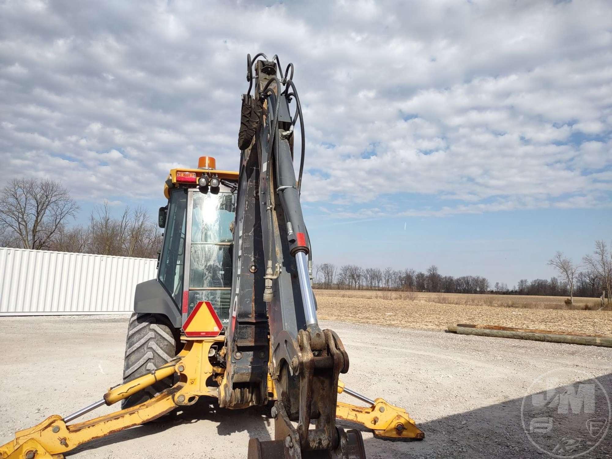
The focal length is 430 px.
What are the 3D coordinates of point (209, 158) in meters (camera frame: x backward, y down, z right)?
(-5.29, -0.87, -1.18)

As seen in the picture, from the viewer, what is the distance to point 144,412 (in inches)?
161

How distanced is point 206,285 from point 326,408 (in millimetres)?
3022

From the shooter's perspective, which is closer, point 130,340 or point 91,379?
point 130,340

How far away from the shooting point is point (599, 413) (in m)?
5.71

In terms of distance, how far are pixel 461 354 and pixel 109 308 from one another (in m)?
14.7

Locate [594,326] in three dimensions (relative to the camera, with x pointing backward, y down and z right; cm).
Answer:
(-1675, 374, 1118)

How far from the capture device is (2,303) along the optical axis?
51.7 ft

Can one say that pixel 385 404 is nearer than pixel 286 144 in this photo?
No

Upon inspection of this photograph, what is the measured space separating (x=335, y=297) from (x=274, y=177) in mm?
41897

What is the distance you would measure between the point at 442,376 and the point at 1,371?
775cm

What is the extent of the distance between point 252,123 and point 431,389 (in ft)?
17.3

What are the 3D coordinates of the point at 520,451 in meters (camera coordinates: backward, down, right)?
(-4.43, 2.27, 2.20)

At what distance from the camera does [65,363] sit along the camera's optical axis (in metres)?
8.41

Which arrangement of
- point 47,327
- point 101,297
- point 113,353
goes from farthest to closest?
point 101,297, point 47,327, point 113,353

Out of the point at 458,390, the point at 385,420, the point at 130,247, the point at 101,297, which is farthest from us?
the point at 130,247

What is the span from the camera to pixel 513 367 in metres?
8.72

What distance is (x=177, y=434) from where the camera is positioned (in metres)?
4.53

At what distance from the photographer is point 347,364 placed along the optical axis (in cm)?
214

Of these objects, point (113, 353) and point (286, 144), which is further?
point (113, 353)

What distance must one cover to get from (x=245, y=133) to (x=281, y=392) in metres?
2.34

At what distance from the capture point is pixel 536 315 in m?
23.2

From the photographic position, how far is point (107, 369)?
7969 millimetres
